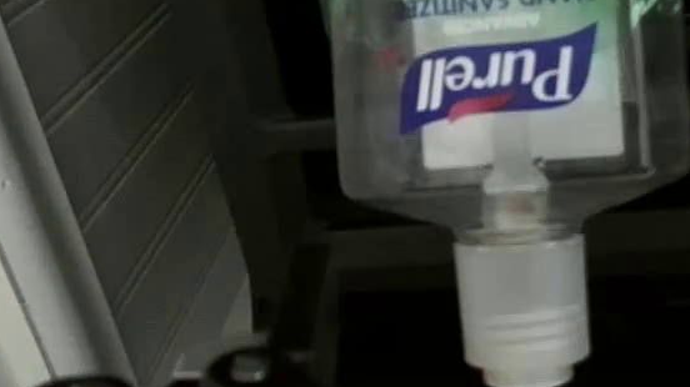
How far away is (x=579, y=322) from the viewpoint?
0.607 feet

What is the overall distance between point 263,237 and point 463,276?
0.093 metres

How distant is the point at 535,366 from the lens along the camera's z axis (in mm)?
183

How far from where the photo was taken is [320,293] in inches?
5.39

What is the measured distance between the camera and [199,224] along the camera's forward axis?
1.433ft

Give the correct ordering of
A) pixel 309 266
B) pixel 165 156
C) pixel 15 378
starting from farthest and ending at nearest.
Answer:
pixel 165 156 → pixel 15 378 → pixel 309 266

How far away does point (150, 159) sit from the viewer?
1.289 ft

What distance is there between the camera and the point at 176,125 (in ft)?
1.367

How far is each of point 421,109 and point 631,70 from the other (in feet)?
0.130

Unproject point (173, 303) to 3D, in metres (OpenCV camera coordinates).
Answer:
(-0.074, 0.048, 0.407)

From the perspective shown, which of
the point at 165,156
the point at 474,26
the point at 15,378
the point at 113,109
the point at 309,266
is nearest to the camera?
the point at 309,266

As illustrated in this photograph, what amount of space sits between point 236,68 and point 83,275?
0.140 metres

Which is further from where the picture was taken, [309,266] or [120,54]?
[120,54]

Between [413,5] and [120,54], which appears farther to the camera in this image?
[120,54]

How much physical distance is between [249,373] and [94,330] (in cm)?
24.6

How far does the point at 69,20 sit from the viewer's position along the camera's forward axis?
33.5cm

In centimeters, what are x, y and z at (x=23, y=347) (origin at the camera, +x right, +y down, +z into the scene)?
(-10.8, 5.2, 32.0)

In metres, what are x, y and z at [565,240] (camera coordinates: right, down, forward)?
(0.044, 0.009, 0.181)

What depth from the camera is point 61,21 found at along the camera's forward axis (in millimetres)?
331

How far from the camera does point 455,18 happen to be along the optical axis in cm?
16.6

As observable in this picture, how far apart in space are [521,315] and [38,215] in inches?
7.58

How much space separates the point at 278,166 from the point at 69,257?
0.116 metres
